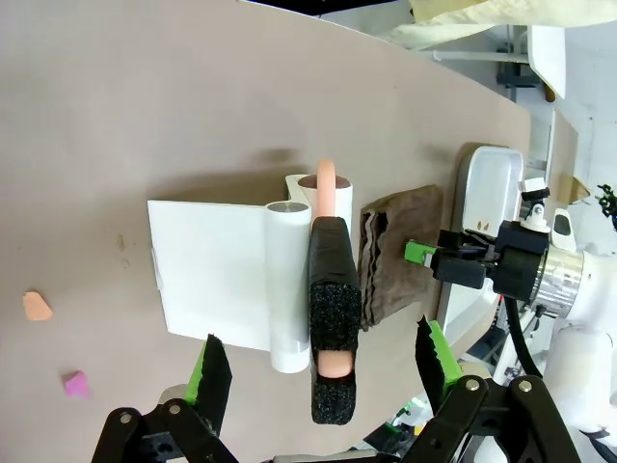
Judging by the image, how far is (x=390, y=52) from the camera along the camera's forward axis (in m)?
0.325

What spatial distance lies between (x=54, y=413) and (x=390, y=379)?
1.588 ft

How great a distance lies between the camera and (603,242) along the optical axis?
254.5cm

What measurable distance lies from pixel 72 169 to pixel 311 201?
16.0 centimetres

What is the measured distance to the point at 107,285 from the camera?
0.680 feet

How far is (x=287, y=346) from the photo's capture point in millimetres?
210

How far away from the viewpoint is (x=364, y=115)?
326mm

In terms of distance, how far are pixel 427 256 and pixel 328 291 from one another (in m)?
0.271

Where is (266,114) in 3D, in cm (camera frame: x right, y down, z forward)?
(-3.8, -10.4, 25.4)

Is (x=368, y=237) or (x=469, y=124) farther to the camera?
(x=469, y=124)

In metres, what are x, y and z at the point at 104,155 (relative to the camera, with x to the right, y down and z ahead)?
(-0.130, -0.058, 0.183)

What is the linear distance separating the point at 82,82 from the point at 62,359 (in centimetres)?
18.5

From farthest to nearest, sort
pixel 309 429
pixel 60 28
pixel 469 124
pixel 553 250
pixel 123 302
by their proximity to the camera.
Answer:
pixel 469 124
pixel 309 429
pixel 553 250
pixel 123 302
pixel 60 28

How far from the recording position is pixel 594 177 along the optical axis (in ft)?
8.904

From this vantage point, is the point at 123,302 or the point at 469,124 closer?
the point at 123,302

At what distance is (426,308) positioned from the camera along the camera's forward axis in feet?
1.794

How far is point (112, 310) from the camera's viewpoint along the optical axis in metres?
0.213

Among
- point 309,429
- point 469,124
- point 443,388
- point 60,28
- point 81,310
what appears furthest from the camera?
point 469,124

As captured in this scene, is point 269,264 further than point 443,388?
Yes

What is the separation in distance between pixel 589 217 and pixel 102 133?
146.29 inches

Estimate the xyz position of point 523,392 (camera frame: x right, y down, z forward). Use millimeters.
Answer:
(63, 43, 86)

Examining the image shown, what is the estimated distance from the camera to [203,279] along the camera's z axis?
0.727 feet

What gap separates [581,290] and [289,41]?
0.370 m
